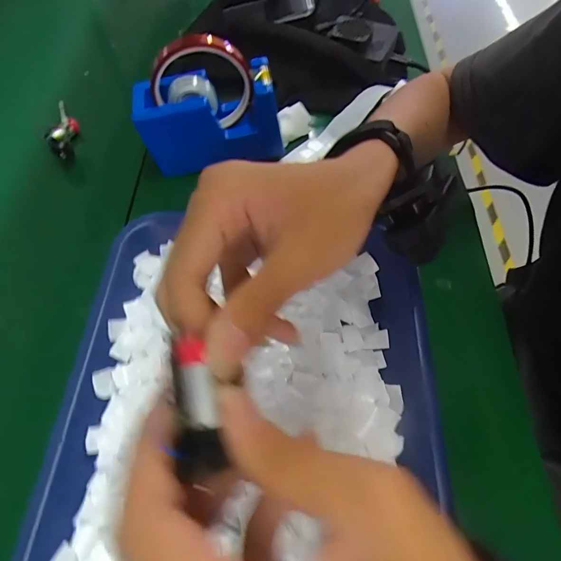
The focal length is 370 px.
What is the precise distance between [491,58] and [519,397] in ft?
1.074

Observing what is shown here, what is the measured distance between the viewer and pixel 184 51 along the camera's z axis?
29.1 centimetres

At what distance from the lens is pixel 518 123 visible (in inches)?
10.71

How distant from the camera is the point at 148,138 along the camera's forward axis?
34.4 centimetres

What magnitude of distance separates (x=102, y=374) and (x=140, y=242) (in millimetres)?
117

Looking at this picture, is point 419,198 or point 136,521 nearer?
point 136,521

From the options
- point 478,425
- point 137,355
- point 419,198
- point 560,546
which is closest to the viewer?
point 419,198

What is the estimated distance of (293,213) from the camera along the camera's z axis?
15.5cm

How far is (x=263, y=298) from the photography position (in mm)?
143

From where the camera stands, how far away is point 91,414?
10.02 inches

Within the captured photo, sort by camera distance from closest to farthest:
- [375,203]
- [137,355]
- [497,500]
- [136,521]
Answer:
[136,521]
[375,203]
[137,355]
[497,500]

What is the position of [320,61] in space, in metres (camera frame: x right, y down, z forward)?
(0.046, -0.252, 0.425)

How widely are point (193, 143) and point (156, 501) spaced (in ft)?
1.062

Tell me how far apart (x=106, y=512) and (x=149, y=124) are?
30.3cm

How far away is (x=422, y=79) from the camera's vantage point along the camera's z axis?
12.93 inches

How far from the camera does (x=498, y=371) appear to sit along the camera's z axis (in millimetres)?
403

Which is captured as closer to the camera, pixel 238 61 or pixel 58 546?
pixel 58 546

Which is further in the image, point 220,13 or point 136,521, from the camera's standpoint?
point 220,13

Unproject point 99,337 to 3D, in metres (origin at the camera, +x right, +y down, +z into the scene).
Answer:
(-0.133, 0.042, 0.271)

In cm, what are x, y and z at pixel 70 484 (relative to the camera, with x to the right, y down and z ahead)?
(-13.6, 13.3, 24.0)

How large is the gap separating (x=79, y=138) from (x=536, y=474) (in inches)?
23.54

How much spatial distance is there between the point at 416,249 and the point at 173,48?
239mm

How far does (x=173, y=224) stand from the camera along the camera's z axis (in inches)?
12.84
